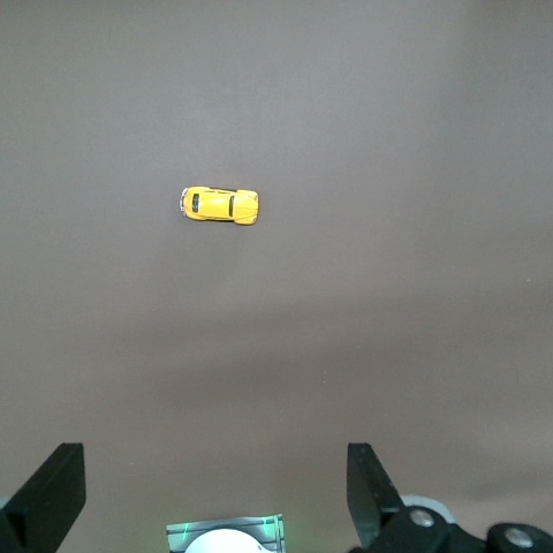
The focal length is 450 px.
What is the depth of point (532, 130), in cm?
63.0
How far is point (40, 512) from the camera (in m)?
0.119
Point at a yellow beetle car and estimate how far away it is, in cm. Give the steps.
Position in the image: (202, 202)
Edges: (180, 202), (258, 208)
Size in the image = sqrt((258 - 180)^2 + (208 - 202)^2) = 78 px
Actual size: about 11.1 cm
Distance = focal length * actual size / size in the image = 450 * 11.1 / 78 = 64.0 cm
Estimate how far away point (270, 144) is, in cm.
62.6
